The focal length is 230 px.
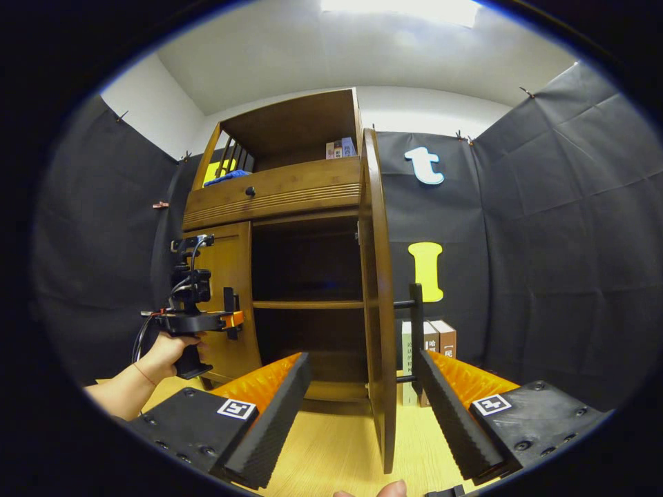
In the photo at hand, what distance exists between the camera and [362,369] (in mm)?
617

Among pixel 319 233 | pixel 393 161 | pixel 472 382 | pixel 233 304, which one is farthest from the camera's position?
pixel 393 161

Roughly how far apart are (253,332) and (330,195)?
1.327 feet

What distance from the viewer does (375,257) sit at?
0.549ft

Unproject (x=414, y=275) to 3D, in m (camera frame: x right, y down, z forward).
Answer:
(0.370, 0.139, 0.931)

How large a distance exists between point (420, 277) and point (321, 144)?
84.2 centimetres

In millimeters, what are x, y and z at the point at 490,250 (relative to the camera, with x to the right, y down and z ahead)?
(766, 5, 872)

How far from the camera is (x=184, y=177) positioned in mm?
1140

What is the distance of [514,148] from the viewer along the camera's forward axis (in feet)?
2.140

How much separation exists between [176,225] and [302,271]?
894mm

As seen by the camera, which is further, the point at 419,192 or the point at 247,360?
the point at 419,192

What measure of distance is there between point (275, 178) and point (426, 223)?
72.9cm

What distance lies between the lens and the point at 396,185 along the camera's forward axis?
102.4cm

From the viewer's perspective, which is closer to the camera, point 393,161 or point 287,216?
point 287,216

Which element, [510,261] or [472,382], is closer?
[472,382]

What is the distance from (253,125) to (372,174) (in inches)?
34.57

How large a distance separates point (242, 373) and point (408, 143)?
4.525 feet

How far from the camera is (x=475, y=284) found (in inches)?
34.28

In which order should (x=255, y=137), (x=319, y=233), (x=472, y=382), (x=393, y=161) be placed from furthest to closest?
(x=393, y=161)
(x=255, y=137)
(x=319, y=233)
(x=472, y=382)

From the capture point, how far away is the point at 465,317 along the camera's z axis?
855 mm

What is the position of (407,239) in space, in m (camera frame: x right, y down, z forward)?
(0.347, -0.050, 0.964)

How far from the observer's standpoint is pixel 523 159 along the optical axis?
61.6cm

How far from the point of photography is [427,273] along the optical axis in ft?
3.012
